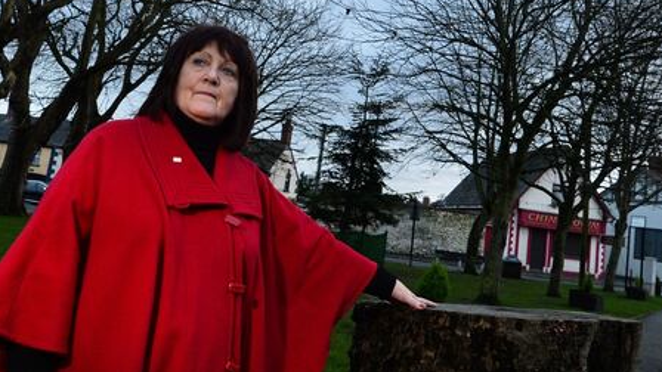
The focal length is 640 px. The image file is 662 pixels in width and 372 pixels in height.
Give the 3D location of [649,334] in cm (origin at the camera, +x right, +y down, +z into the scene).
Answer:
(687, 321, 1333)

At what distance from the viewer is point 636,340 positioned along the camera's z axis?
311 cm

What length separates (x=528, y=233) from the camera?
44.1m

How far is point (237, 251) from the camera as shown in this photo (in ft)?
6.85

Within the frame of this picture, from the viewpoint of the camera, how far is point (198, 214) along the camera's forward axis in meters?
2.05

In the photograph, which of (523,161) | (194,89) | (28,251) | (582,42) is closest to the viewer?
(28,251)

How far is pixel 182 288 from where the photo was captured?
1911 mm

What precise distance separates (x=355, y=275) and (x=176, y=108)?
93cm

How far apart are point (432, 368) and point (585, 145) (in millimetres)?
12458

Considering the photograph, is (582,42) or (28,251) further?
(582,42)

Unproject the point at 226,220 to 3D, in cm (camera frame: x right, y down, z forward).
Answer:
(-33, 11, 211)

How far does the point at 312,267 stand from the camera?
8.27ft

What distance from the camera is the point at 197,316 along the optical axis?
1.91 m

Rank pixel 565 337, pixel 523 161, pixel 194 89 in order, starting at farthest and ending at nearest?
pixel 523 161, pixel 565 337, pixel 194 89

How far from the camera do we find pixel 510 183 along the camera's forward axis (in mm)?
13741

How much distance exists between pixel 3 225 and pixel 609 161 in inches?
639

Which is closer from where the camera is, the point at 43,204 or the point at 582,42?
the point at 43,204

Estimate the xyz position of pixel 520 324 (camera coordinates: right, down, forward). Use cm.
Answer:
(82, 59, 271)

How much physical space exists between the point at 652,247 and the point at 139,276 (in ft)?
168

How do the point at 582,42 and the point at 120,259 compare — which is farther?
the point at 582,42

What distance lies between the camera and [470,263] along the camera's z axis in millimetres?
27084

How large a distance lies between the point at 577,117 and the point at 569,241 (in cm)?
3294

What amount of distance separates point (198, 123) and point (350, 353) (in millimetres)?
1295
